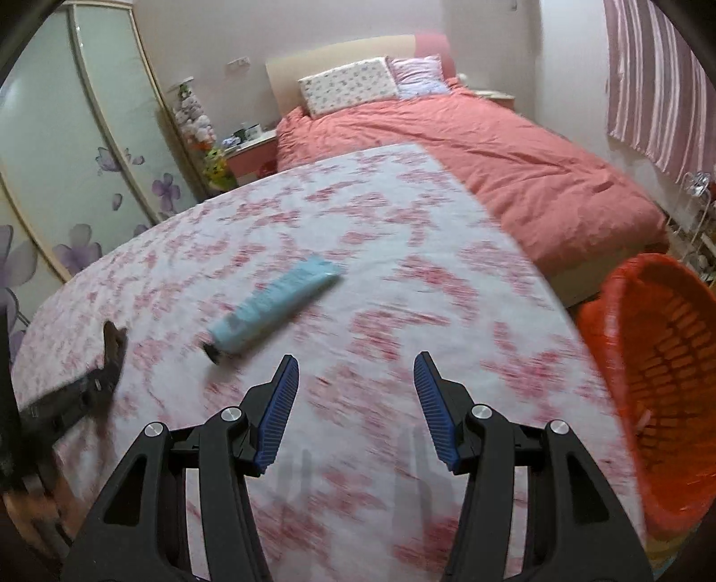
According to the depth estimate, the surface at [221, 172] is 1801 mm from the camera.
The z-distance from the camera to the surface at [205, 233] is 308 mm.
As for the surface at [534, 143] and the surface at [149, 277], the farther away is the surface at [534, 143].
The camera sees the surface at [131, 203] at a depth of 1098 mm.
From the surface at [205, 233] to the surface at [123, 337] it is 166 mm.
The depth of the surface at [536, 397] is 121 mm.
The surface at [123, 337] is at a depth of 216 mm.
